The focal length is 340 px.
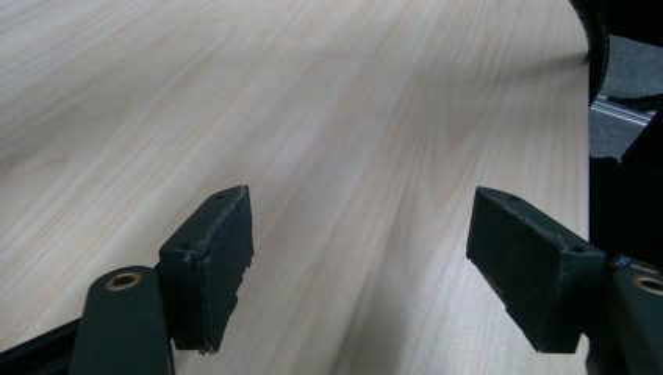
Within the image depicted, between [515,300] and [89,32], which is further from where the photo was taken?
[89,32]

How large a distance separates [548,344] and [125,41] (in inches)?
9.98

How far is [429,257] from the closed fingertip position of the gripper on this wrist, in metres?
0.05

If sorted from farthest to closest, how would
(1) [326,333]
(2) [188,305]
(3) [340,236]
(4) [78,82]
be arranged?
1. (4) [78,82]
2. (3) [340,236]
3. (1) [326,333]
4. (2) [188,305]

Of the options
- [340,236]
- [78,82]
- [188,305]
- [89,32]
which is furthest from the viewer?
[89,32]

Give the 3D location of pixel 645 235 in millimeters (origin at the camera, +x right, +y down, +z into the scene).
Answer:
(250, 38, 266)

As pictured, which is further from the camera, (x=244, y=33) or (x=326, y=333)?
(x=244, y=33)

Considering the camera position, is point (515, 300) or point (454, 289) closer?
point (515, 300)

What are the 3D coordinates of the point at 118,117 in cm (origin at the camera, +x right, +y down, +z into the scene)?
(-10.9, -3.6, 17.4)

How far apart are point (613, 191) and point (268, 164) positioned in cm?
29.7

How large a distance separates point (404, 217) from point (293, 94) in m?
0.09

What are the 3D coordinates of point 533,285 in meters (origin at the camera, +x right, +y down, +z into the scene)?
(0.044, 0.021, 0.073)

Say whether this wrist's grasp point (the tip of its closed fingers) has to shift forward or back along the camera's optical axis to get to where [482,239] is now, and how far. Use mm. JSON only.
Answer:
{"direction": "back", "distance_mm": 20}

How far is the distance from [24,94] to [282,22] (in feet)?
0.50

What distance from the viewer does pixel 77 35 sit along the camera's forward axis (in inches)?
8.24

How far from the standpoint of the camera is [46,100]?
177 mm

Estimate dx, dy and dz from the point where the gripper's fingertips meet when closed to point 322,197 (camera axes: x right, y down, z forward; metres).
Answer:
(-0.014, -0.002, 0.042)

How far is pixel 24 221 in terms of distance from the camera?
140mm

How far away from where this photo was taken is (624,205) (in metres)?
0.28

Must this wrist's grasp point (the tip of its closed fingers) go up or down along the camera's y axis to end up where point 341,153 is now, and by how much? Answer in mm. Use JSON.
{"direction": "up", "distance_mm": 23}

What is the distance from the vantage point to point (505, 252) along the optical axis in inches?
3.26

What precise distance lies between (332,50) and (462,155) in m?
0.11

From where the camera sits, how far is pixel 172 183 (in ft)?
0.50

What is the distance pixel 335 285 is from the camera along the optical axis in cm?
13.2

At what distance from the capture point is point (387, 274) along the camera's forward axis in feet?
0.45

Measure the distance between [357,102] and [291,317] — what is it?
12.0 cm

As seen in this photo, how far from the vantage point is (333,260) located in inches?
5.43
